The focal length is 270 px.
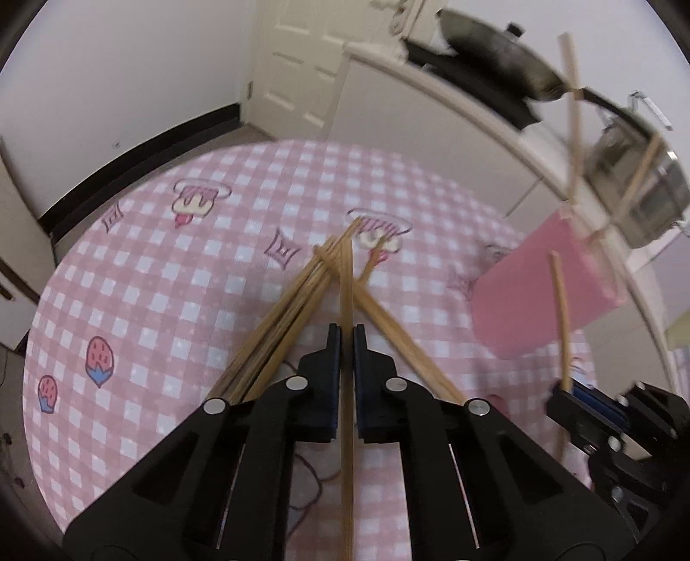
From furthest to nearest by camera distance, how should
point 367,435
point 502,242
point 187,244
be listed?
point 502,242 → point 187,244 → point 367,435

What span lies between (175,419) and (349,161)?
0.26m

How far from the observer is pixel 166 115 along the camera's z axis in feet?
3.23

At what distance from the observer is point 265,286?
16.4cm

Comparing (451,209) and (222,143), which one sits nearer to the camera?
(451,209)

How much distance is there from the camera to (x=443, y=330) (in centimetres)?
18.0

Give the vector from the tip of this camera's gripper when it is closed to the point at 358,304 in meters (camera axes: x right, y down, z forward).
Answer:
(0.007, -0.010, 0.042)

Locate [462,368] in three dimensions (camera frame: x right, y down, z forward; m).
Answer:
(0.082, 0.073, 0.168)

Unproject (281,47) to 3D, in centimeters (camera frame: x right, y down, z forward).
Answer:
(-30.9, -103.0, 91.8)

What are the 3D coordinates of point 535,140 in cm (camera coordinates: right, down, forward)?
(34.2, -22.7, 35.6)

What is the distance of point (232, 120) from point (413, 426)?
1760 millimetres

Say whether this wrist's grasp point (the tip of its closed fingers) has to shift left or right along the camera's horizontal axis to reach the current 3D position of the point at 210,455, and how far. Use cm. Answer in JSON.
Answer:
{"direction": "left", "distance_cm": 3.2}

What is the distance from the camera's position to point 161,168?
107.1 cm

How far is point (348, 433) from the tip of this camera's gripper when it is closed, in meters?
0.05

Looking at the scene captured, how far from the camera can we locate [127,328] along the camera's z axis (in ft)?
0.40

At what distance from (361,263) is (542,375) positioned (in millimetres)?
197

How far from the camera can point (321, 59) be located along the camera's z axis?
87.0cm

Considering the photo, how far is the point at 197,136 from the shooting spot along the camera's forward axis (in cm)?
122.1

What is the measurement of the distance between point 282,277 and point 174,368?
0.298ft

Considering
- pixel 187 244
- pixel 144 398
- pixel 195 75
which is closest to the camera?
pixel 144 398

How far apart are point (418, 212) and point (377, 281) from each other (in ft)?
0.29

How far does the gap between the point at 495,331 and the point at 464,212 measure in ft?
0.46

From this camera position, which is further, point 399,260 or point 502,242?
point 502,242

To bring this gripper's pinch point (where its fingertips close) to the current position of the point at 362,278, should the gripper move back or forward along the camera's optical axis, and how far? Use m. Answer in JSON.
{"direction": "forward", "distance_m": 0.054}

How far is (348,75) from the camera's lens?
394 mm

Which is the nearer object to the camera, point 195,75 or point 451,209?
point 451,209

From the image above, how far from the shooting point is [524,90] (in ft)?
1.11
